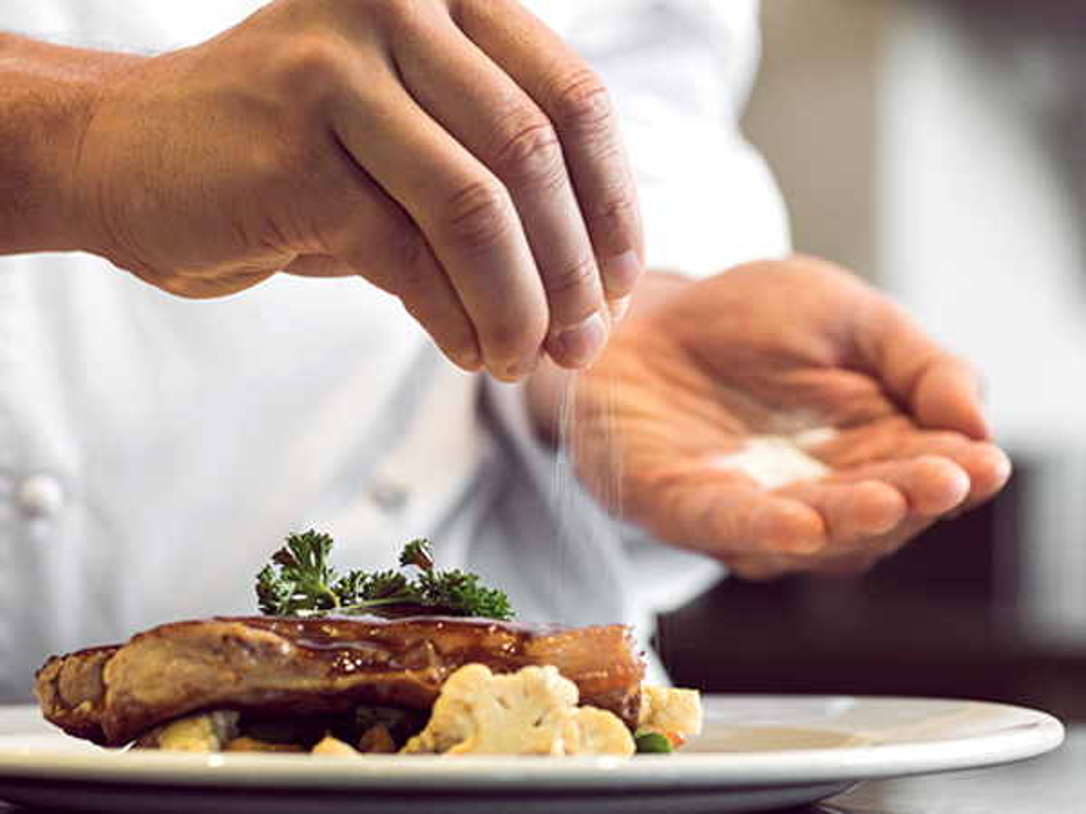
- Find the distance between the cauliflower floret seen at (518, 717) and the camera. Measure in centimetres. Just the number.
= 55.1
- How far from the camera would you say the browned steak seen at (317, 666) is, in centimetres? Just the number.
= 57.2
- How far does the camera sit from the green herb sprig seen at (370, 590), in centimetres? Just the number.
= 62.9
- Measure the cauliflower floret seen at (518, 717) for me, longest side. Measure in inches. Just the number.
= 1.9
